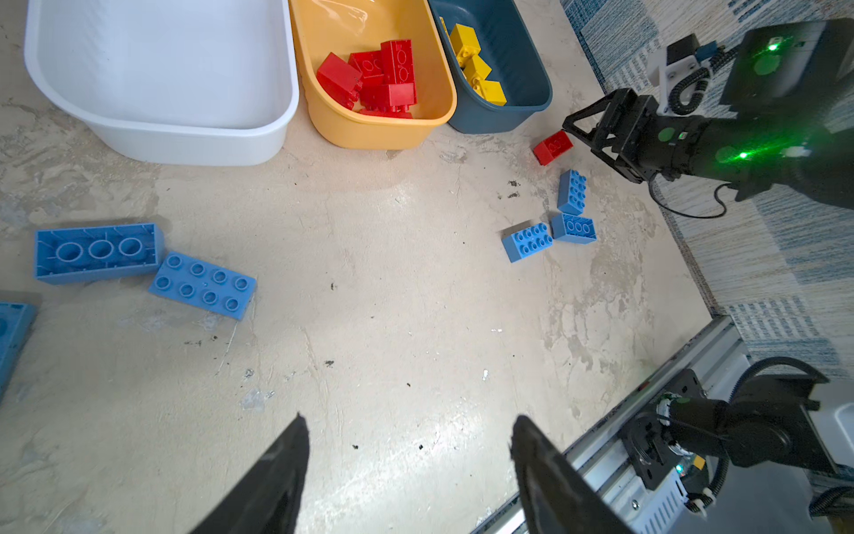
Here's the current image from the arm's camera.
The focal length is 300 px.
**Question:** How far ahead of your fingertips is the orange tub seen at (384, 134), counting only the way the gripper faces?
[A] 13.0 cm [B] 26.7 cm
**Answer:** [B]

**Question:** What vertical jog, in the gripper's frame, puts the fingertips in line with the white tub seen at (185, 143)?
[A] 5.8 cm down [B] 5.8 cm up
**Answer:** [B]

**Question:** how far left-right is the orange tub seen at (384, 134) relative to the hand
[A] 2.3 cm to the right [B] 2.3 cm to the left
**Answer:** [B]

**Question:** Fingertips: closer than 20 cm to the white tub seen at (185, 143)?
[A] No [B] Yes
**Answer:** [A]

